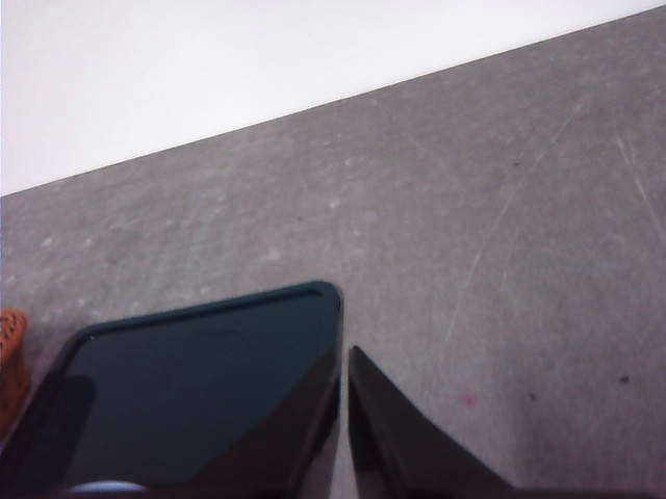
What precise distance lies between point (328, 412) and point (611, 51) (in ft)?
2.133

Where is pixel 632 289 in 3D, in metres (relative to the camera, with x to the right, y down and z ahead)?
(0.195, 0.028, 0.318)

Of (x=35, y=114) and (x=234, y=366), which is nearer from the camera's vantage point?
(x=234, y=366)

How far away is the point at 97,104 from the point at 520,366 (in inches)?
27.81

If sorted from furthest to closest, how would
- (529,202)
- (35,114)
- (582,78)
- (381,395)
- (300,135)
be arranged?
(35,114) > (300,135) > (582,78) > (529,202) > (381,395)

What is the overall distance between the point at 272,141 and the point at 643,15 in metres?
0.530

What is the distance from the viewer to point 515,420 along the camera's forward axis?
0.276 metres

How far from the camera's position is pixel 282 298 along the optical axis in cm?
40.3

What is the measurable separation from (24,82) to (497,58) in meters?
0.689

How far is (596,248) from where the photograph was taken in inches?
13.90

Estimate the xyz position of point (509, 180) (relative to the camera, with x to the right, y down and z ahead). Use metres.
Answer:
(0.158, -0.064, 0.445)

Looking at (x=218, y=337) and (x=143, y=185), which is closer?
(x=218, y=337)

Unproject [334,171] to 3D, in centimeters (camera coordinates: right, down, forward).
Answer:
(-0.9, -9.2, 55.5)

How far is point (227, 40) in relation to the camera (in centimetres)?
66.0

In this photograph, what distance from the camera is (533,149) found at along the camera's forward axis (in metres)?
0.472

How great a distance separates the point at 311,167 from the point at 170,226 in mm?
185

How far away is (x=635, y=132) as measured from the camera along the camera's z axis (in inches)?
17.47

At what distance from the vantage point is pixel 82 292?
512 millimetres

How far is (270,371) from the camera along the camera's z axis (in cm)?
34.5

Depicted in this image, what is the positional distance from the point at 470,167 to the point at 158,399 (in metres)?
0.355

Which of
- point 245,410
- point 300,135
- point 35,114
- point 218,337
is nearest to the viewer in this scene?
point 245,410

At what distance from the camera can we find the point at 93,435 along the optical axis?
34.9 cm

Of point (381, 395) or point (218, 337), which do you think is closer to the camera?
point (381, 395)
